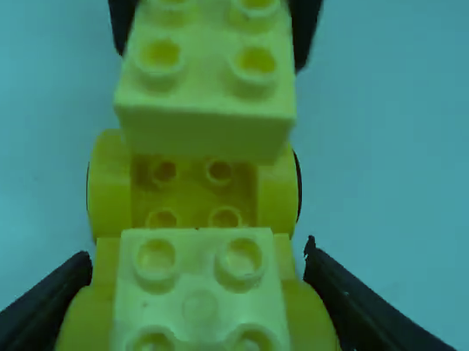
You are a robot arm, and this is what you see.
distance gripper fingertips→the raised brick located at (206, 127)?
0.049 m
